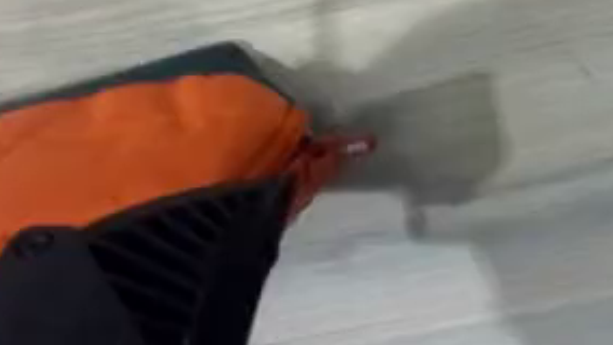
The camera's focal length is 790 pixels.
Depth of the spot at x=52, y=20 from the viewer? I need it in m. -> 0.341 meters
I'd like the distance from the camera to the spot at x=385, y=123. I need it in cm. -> 33.1 centimeters
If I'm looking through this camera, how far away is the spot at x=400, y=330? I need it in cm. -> 35.4 centimeters
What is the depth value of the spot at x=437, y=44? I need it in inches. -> 12.6 inches
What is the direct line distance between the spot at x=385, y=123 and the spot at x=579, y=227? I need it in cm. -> 9.6 centimeters
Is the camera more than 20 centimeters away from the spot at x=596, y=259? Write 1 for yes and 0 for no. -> 1
